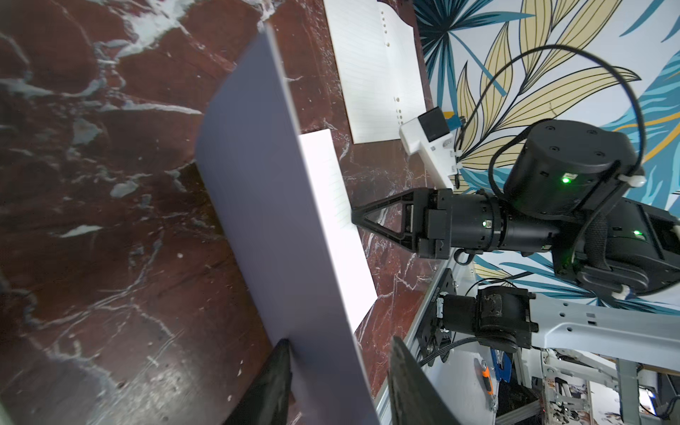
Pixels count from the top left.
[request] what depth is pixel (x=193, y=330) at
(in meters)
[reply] It's roughly 0.158 meters from the lens.
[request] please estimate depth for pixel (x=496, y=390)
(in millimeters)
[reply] I'd say 738 millimeters.
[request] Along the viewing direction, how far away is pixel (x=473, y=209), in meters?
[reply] It's about 0.245 meters away.
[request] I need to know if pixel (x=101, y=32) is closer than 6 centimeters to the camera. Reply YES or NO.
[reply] NO
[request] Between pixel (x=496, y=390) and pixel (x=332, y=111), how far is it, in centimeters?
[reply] Close to 92.2 centimeters.
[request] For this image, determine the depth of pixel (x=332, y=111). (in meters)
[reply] 0.287 meters.
